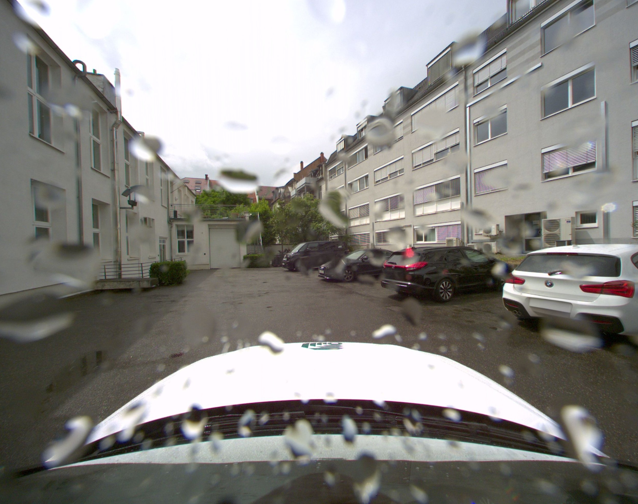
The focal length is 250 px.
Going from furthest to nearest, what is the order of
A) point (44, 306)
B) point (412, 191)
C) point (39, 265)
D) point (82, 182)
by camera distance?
1. point (412, 191)
2. point (82, 182)
3. point (39, 265)
4. point (44, 306)

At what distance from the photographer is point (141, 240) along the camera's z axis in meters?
14.1

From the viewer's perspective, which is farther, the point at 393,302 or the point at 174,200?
the point at 174,200

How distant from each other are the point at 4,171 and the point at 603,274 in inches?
476

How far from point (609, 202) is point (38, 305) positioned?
2036 cm

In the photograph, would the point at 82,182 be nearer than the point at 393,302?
No

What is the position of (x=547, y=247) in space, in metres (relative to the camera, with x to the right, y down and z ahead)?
(4.39, -0.09, 4.79)

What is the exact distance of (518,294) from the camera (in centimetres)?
431

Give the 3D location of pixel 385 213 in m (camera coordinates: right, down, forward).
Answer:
(6.38, -3.69, 23.93)

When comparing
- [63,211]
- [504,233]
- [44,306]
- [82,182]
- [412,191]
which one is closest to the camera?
[44,306]

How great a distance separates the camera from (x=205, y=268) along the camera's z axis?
65.7ft

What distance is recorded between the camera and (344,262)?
1069 cm

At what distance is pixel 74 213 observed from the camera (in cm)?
851

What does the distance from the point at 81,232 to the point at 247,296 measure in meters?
6.37

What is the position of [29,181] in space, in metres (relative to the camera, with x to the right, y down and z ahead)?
(-7.78, -1.87, 6.66)

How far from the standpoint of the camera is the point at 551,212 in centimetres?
1212

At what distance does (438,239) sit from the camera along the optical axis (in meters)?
18.3

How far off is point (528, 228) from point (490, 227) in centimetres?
234

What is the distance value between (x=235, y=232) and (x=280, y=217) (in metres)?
7.40

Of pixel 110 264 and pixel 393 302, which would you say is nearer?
pixel 393 302

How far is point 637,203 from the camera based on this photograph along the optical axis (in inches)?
381

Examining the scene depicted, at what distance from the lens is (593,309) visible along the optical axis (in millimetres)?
3481

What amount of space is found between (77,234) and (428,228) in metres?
19.8
